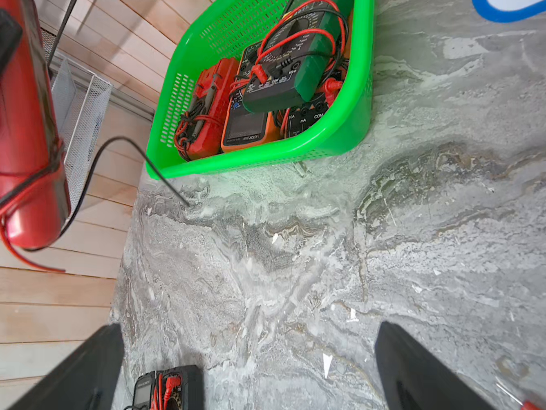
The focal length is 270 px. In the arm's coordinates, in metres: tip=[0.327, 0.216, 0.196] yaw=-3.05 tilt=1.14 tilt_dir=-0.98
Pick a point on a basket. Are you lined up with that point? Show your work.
Basket: at (368, 49)
Where the gripper would land if it went straight down: (426, 337)
Error right in the image ≈ 0.034 m, ignoring height (the point only appears left of the landing spot because of the viewpoint)
Error up in the image ≈ 0.182 m
Image right, in the arm's axes = (cos(yaw), sin(yaw)) = (cos(-3.05), sin(-3.05)) = (-0.996, -0.091)
Image up, in the arm's axes = (-sin(yaw), cos(yaw)) = (0.091, -0.996)
Move = error right × image right + error up × image up = 0.034 × (-0.996, -0.091) + 0.182 × (0.091, -0.996) = (-0.017, -0.184) m
Goal = tip + move = (0.327, 0.216) + (-0.017, -0.184) = (0.310, 0.032) m
Length of the move = √((-0.017)² + (-0.184)²) = 0.185 m
Lined up (within 0.02 m)? 0.185 ≥ 0.02, so no
